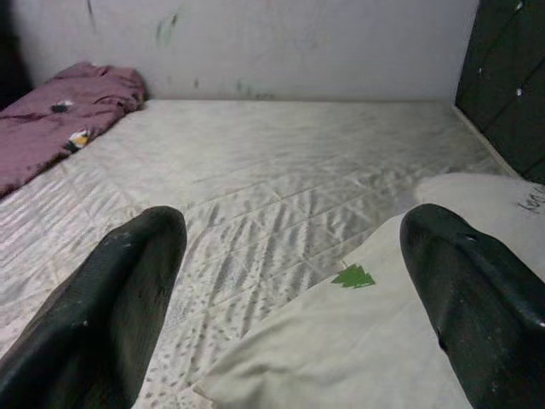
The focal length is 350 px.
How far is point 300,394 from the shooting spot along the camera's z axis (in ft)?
1.10

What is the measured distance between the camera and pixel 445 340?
8.1 cm

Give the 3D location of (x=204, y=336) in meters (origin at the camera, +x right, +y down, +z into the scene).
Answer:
(-0.101, 0.193, 0.505)

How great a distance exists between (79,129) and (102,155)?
0.661ft

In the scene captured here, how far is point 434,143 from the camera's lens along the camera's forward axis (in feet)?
3.27

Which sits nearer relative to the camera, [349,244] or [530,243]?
[530,243]

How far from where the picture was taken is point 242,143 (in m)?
1.05

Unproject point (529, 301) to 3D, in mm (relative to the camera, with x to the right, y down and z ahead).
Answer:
(43, 16, 58)

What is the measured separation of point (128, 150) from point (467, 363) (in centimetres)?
111.0

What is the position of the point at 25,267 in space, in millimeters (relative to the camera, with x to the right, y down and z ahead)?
(-459, 118, 638)

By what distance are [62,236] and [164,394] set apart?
17.33 inches

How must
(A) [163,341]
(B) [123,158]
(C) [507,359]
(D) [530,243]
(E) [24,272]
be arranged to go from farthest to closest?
(B) [123,158] > (E) [24,272] > (A) [163,341] > (D) [530,243] > (C) [507,359]

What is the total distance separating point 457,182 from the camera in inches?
22.35

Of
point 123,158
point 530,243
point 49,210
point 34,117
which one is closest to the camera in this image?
point 530,243

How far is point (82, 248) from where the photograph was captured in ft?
2.23

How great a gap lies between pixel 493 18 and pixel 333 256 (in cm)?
88.3

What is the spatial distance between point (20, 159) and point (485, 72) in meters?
1.36

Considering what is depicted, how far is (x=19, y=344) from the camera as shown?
55 millimetres

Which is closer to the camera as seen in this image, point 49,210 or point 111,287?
point 111,287

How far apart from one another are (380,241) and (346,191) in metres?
0.37

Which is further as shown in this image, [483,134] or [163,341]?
[483,134]

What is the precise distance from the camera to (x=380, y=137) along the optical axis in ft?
3.42

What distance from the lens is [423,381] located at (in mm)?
294
